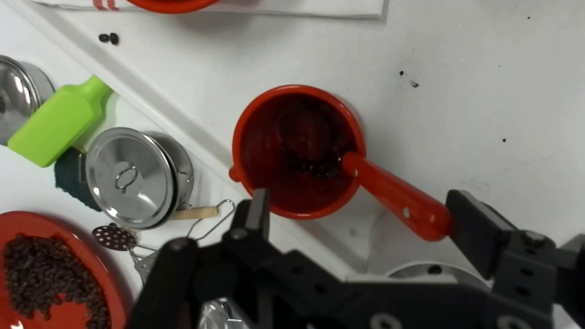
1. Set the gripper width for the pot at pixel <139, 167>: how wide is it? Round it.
approximately 4 in
